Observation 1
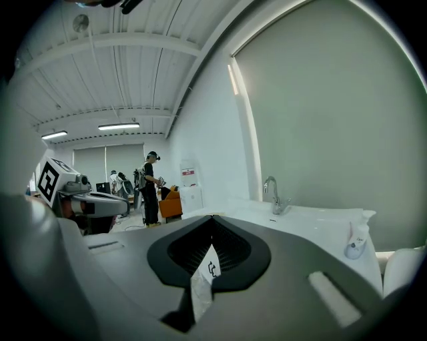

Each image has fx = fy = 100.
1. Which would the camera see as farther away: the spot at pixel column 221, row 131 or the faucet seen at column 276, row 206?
the spot at pixel column 221, row 131
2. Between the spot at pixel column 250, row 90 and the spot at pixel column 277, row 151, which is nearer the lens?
the spot at pixel column 277, row 151
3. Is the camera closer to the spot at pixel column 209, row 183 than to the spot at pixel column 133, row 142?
yes
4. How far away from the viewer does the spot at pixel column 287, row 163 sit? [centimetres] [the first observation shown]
~67.4 cm
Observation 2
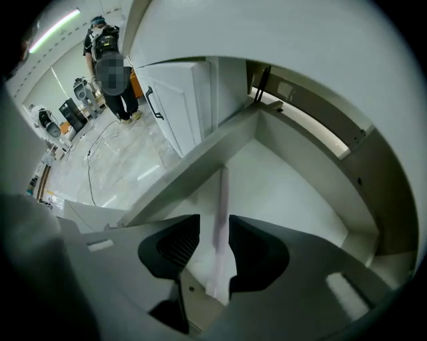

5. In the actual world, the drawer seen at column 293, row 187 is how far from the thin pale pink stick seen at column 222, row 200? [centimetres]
~9.6 cm
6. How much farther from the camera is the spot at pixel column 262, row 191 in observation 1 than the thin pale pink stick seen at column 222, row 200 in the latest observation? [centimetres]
76.2 cm
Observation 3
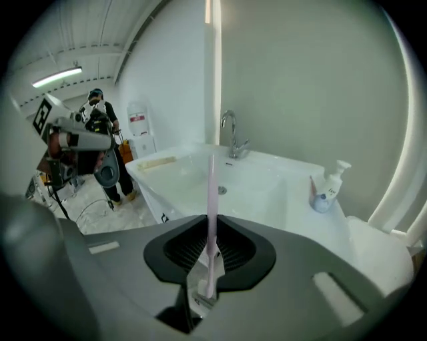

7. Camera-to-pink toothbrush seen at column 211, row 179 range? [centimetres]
~11.0 cm
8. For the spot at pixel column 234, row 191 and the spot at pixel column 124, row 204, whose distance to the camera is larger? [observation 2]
the spot at pixel column 124, row 204
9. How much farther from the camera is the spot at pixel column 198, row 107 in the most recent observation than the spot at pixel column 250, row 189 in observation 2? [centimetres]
55.0 cm
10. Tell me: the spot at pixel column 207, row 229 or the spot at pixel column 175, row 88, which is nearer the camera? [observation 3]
the spot at pixel column 207, row 229
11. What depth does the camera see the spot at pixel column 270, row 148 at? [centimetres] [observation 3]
~65.6 cm
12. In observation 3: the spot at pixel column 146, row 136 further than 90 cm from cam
yes
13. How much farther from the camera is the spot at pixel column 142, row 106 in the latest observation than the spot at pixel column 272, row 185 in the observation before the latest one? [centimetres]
95.1 cm
